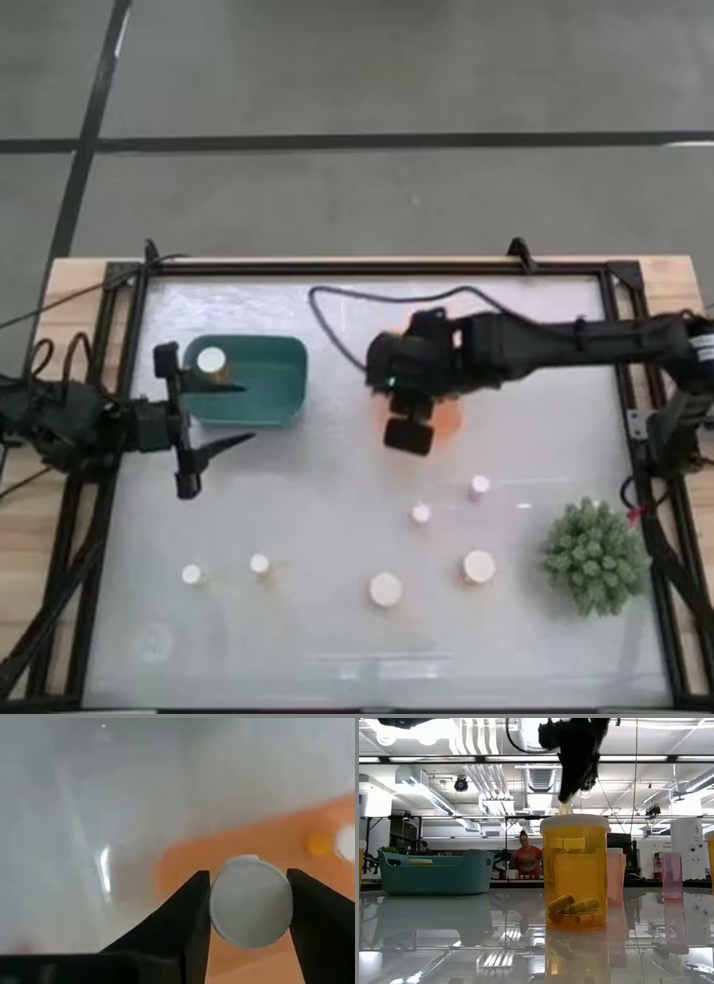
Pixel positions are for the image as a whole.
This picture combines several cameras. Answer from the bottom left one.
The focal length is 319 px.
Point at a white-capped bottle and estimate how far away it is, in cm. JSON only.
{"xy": [249, 902], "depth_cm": 9.9}
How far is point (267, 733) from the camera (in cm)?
29.4
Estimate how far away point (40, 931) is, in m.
0.25
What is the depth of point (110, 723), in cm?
26.9
